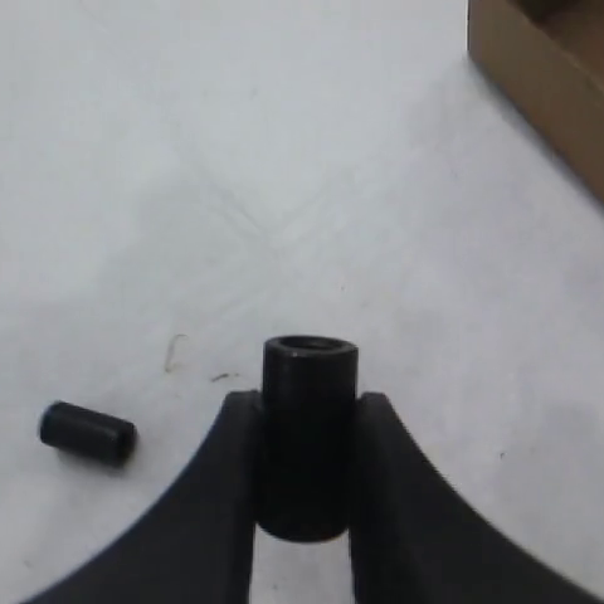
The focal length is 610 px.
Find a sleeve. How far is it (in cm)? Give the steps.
Position in the image: (307, 452)
Opposite edges: (299, 542), (312, 336)
Apparent span = √((312 − 299)² + (542 − 336)²) = 206 px
Physical span ≈ 3.8 cm
Depth = focal length × physical span ÷ apparent span = 610 × 3.8 ÷ 206 = 11.3 cm
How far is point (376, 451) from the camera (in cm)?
9.4
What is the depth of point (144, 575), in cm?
6.3
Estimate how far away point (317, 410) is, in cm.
10.8
